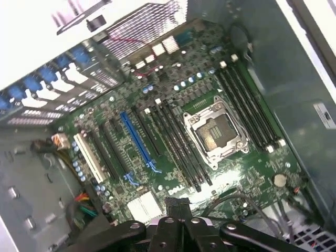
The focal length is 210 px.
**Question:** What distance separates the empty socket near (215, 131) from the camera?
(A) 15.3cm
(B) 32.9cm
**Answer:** B

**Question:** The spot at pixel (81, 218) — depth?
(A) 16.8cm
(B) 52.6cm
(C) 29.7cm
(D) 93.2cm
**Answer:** C

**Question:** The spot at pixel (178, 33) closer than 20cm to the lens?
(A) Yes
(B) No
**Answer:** B

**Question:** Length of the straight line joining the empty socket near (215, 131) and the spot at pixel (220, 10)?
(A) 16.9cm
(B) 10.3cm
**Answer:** A

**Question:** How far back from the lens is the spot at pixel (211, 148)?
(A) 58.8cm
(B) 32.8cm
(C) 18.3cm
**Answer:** B

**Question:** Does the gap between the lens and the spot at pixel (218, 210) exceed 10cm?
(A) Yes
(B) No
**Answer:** A

